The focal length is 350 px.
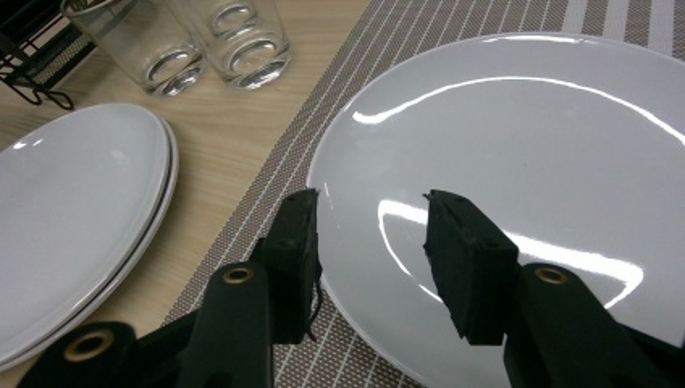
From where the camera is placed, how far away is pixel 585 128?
0.582ft

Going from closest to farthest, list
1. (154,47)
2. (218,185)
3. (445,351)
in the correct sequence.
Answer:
(445,351), (218,185), (154,47)

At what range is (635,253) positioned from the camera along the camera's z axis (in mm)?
140

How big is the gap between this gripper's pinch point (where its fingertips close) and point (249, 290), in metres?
0.054

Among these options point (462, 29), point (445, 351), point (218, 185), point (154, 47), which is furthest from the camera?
point (154, 47)

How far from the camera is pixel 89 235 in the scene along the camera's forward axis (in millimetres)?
231

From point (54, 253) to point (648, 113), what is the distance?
0.356 meters

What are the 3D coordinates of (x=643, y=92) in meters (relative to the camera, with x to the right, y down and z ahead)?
(0.151, -0.050, 0.174)

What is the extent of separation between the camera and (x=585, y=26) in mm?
224

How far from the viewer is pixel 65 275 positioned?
217 millimetres

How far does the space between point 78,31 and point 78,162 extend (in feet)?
0.568

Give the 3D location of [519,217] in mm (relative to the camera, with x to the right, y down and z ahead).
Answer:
(83, 11, 163)

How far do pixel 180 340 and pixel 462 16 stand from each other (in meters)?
0.281

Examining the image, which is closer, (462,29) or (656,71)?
(656,71)

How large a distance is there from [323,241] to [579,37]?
0.595 feet

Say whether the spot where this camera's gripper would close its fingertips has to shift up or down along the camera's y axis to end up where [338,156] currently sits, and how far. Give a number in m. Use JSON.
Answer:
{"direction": "up", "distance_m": 0.028}

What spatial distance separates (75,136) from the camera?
0.288 m

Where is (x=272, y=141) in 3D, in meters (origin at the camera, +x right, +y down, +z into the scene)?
(-0.048, -0.036, 0.243)

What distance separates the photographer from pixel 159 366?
0.063 metres

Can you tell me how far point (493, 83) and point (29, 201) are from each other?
343mm

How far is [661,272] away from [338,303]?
0.125 m

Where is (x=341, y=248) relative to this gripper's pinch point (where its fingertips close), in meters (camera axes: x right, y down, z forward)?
(-0.009, 0.020, 0.058)

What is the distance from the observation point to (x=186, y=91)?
1.009 feet

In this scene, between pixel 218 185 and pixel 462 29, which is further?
pixel 462 29

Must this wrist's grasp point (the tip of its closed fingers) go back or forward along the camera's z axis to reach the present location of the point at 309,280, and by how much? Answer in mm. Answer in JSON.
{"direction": "back", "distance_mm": 33}

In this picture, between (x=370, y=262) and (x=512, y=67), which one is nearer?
(x=370, y=262)

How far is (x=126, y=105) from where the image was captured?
27.6 centimetres
